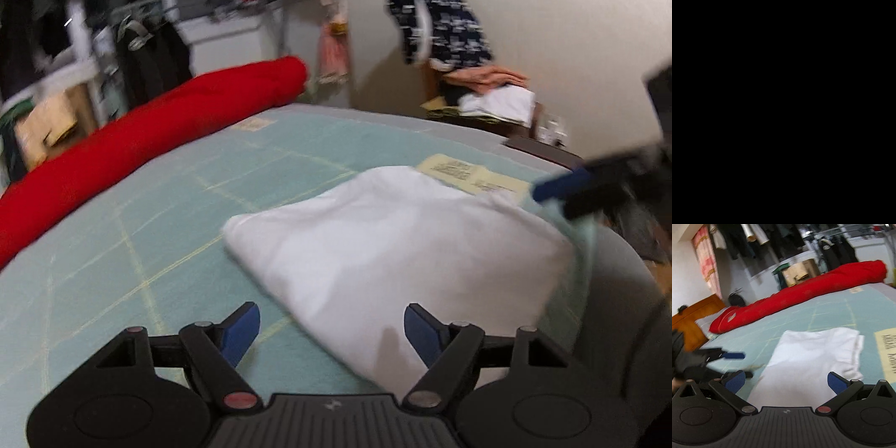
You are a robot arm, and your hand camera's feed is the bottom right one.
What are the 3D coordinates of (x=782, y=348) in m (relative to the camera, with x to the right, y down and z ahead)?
(-0.004, 0.034, 0.346)

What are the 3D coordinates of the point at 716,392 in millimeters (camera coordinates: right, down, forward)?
(-46, 37, 72)

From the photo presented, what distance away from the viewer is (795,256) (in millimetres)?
2275

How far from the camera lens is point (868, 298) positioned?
47.3 centimetres

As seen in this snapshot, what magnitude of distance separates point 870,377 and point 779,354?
0.742 feet

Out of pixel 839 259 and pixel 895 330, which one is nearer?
pixel 895 330

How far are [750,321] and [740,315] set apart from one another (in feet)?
0.508

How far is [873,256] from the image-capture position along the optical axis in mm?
1665

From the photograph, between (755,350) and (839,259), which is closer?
(755,350)

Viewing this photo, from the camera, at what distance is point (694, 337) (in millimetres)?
1358

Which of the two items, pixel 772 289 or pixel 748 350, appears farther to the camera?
pixel 772 289

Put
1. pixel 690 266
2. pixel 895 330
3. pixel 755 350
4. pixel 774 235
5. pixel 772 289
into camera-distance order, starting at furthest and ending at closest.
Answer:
pixel 772 289, pixel 774 235, pixel 690 266, pixel 755 350, pixel 895 330

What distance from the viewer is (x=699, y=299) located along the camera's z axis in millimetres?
1626

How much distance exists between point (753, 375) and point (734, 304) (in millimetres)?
2093

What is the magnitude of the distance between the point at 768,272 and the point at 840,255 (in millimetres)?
1609

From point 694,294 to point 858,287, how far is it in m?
2.040

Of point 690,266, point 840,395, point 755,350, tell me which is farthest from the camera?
point 690,266

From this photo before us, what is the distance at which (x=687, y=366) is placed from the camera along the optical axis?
0.205 m

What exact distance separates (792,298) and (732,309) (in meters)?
1.010

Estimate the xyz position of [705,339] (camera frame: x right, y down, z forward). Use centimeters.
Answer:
(-104.4, 3.4, 149.0)

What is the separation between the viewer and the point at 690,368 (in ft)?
0.653

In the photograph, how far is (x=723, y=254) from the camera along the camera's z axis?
2.176m

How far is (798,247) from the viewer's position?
2.198 meters
